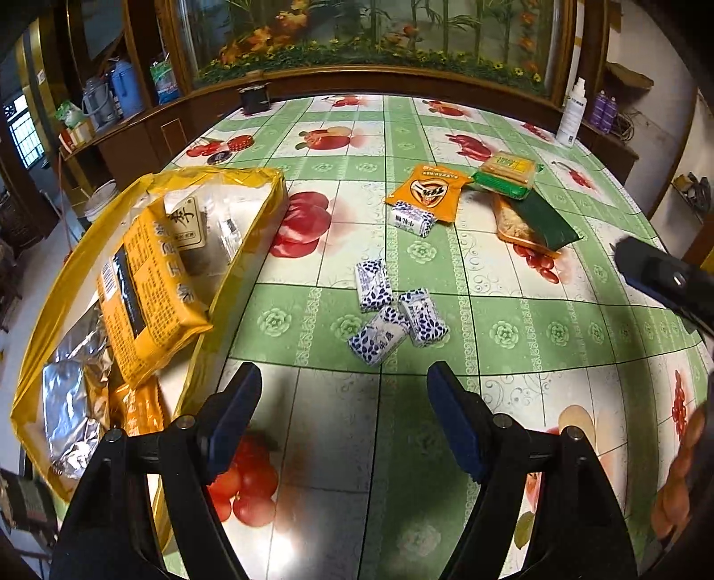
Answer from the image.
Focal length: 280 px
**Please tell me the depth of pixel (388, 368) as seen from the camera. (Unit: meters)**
0.153 m, roughly.

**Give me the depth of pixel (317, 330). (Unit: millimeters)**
Approximately 169 mm.

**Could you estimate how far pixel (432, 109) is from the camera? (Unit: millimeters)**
421 mm or so.

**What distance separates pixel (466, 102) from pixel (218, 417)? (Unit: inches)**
~53.5 in

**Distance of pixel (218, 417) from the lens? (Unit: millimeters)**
Its depth is about 75 mm.

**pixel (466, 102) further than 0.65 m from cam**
Yes.

